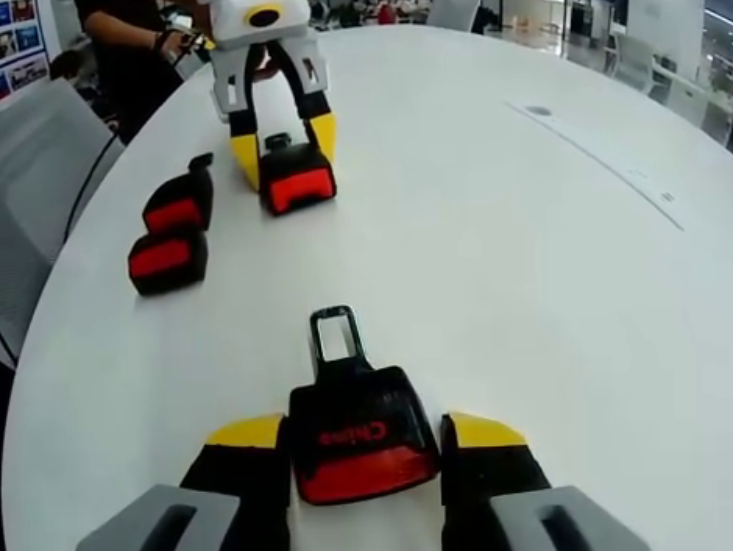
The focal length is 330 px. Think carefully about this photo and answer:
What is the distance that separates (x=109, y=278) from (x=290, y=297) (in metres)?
0.16

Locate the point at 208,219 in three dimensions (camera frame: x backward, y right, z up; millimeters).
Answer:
(-231, -122, 44)

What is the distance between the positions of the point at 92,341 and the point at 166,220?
0.10 m

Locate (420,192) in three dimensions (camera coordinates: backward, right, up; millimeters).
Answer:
(-243, 41, 63)

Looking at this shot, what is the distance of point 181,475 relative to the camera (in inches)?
4.37

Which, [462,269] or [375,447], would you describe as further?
[462,269]

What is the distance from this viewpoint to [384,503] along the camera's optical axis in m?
0.10

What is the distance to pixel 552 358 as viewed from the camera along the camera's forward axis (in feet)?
0.46

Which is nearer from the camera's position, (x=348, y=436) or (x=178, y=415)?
(x=348, y=436)

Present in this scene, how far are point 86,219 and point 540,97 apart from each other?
0.68m

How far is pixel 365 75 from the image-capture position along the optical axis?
0.53 m

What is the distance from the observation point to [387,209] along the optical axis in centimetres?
23.0

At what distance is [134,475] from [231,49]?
29.0 cm

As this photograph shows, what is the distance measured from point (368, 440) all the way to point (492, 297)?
0.352 ft

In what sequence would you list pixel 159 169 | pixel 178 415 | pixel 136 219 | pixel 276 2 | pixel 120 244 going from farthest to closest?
pixel 159 169
pixel 136 219
pixel 120 244
pixel 276 2
pixel 178 415

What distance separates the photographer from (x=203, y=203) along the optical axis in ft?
0.74

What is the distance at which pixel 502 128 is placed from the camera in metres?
0.33

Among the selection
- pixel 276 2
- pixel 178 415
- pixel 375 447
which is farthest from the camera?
pixel 276 2

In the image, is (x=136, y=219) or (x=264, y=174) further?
(x=136, y=219)

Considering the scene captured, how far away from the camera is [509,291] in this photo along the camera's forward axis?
0.17 m

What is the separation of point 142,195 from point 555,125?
507 mm

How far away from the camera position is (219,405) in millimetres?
137

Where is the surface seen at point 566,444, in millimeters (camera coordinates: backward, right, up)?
(-111, 89, -74)
